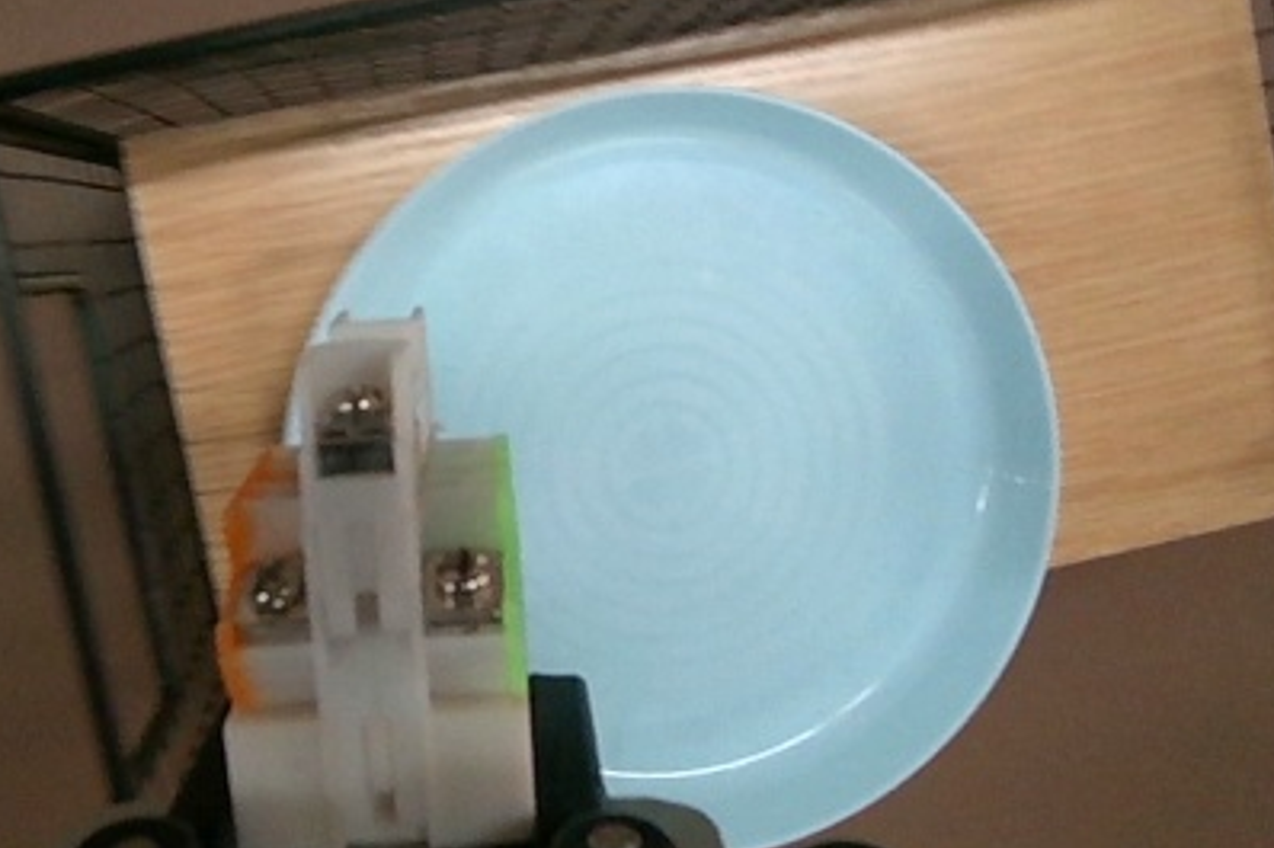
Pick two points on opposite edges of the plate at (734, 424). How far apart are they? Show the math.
Physical size ≈ 17.8 cm
Edges: (548, 116), (944, 744)
Apparent size = √((944 − 548)² + (744 − 116)²) = 742 px
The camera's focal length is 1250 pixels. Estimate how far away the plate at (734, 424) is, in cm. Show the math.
Depth = focal length × physical size ÷ apparent size = 1250 × 17.8 ÷ 742 = 30.0 cm
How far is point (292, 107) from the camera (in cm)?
29.8
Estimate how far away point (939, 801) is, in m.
0.491
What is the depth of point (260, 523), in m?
0.129
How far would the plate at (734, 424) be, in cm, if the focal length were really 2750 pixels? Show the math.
Depth = focal length × physical size ÷ apparent size = 2750 × 17.8 ÷ 742 = 66.0 cm
